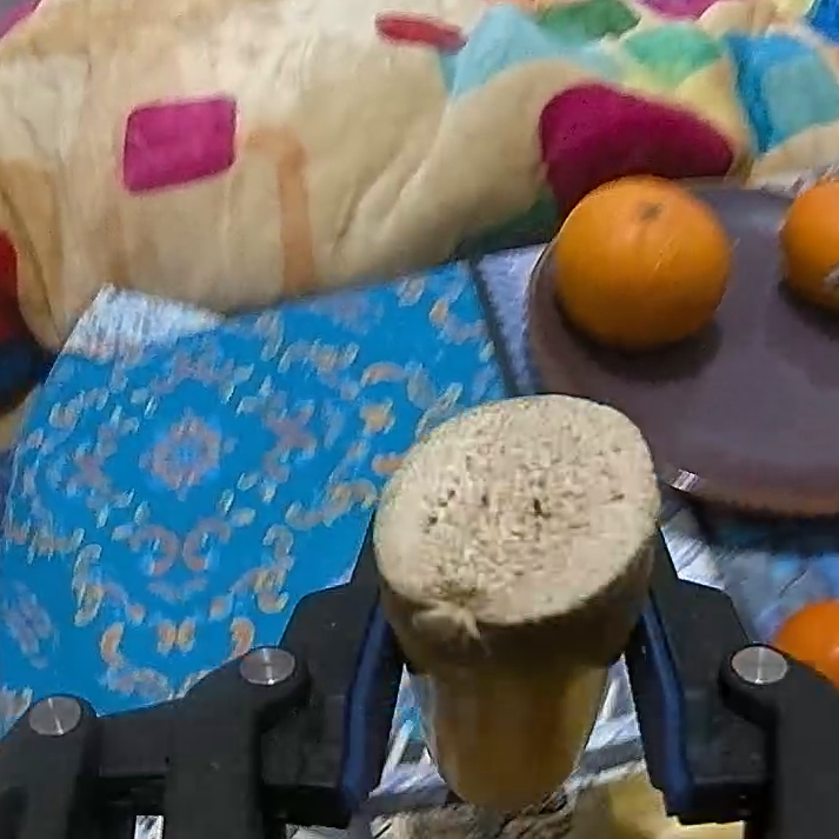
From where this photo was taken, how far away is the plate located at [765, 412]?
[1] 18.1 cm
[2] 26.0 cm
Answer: 2
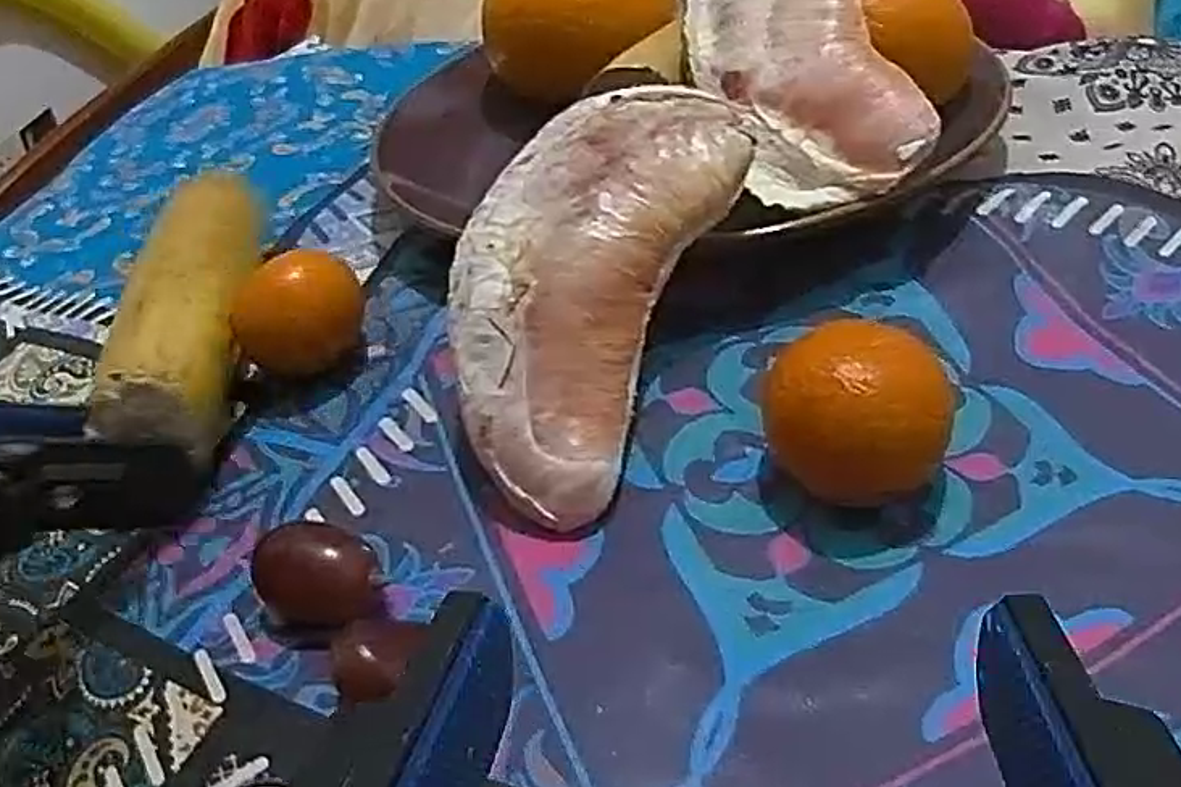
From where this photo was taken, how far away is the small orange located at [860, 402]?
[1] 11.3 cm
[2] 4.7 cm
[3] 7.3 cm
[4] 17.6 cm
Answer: 4
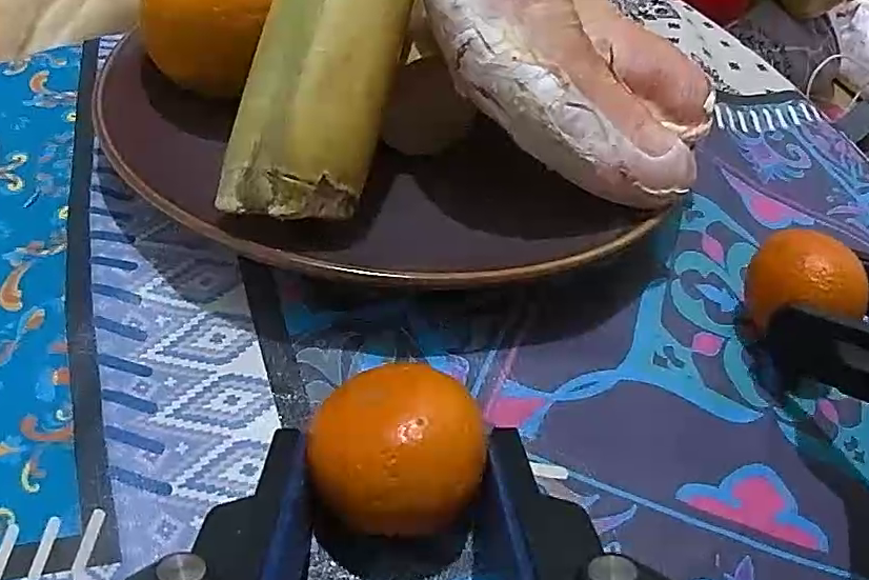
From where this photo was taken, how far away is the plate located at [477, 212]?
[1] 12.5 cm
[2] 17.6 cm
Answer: 2
